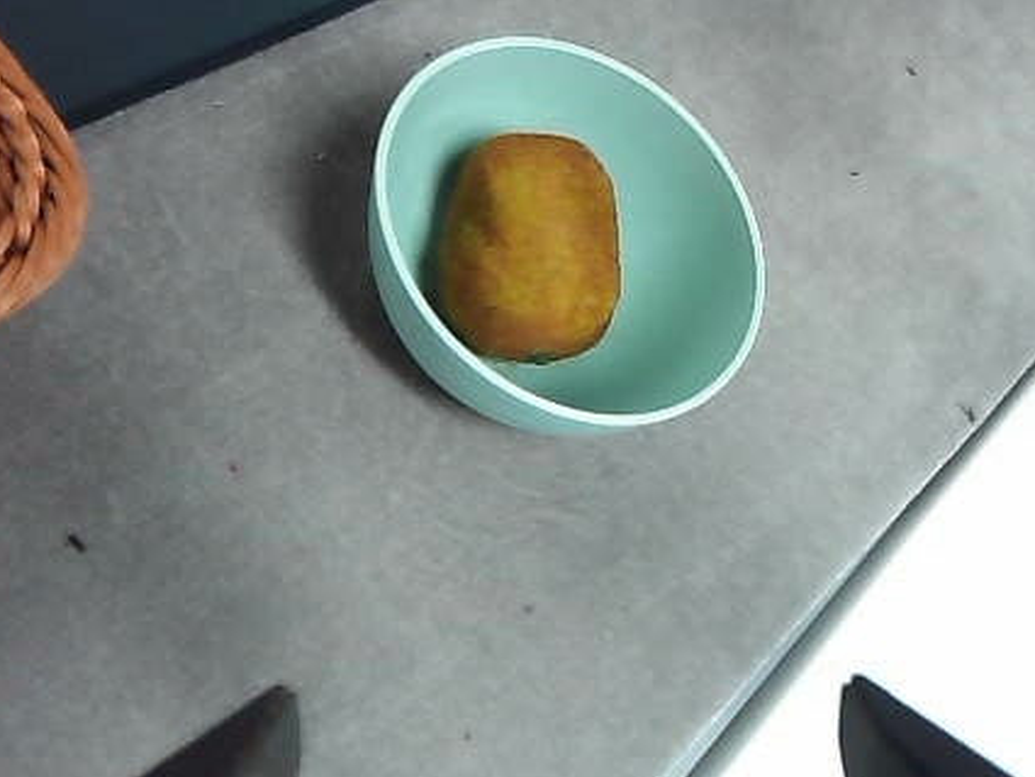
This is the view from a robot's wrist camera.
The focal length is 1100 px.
From this vantage point, how far off is the yellow-brown fruit at (532, 247)?
Options: 18.1 cm | 31.3 cm
Answer: 31.3 cm
How about the yellow-brown fruit at (532, 247), does it exceed 7 cm across?
Options: Yes | No
Answer: No
